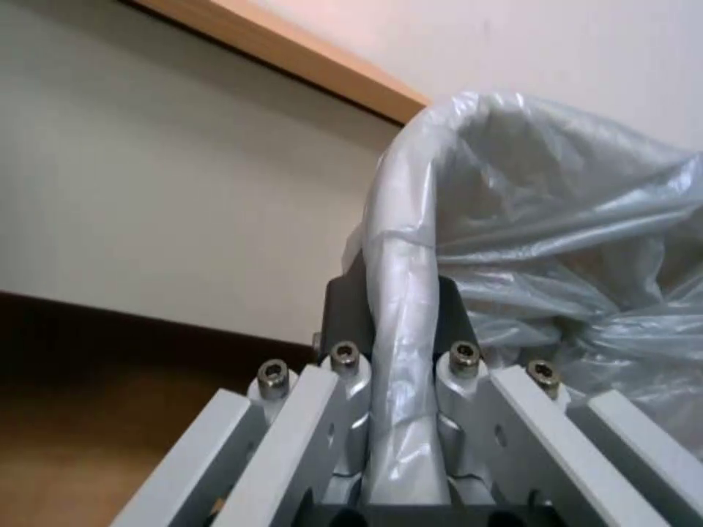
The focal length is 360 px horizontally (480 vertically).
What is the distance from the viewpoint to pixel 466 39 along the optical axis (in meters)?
0.55

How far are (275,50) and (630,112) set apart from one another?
0.77 metres

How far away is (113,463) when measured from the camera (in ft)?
1.25

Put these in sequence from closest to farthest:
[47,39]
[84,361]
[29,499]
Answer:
[47,39] < [29,499] < [84,361]

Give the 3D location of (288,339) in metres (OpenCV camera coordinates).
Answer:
(-0.047, 0.044, 0.267)

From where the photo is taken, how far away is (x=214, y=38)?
0.576ft

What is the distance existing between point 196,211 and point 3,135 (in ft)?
0.31

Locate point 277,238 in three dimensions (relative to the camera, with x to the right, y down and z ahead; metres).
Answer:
(-0.048, -0.011, 0.234)

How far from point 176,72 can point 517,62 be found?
1.863 ft

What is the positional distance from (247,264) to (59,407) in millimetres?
336

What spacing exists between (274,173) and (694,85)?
88.1 cm

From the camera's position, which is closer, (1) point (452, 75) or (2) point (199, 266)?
(2) point (199, 266)

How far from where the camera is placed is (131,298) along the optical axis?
0.738ft

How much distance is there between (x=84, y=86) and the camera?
17.8 cm

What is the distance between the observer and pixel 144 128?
0.19m

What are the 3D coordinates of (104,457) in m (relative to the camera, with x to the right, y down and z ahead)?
(-0.269, 0.162, 0.384)

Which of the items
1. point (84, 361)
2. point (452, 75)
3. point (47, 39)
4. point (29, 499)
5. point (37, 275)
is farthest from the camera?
point (452, 75)

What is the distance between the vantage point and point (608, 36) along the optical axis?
23.89 inches

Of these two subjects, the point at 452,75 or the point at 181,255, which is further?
the point at 452,75

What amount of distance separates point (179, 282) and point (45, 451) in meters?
0.28

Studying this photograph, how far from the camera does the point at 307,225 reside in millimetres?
236

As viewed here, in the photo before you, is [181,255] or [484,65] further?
[484,65]

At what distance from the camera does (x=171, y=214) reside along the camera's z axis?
0.21 m
